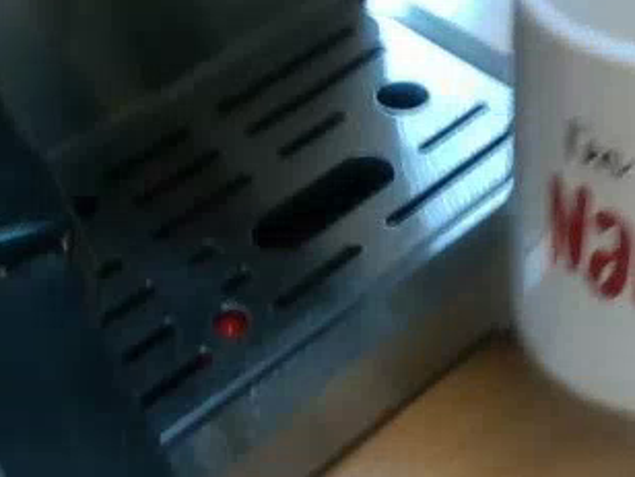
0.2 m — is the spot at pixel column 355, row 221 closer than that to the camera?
No
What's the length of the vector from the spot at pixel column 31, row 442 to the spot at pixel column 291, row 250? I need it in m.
0.225
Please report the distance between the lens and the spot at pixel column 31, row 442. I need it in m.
0.157
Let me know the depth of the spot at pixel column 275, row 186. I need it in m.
0.400
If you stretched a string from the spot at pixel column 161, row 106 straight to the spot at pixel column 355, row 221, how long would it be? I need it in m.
0.084
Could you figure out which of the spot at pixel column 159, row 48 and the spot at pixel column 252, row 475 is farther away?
spot at pixel column 159, row 48
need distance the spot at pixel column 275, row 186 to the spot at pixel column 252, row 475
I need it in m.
0.102
